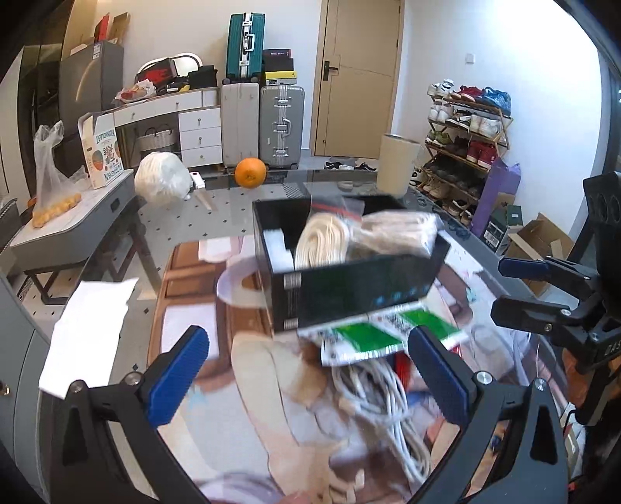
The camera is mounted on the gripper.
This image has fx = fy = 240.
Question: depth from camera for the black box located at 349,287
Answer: 19.2 cm

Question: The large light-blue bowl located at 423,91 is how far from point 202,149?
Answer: I can't spot any large light-blue bowl.

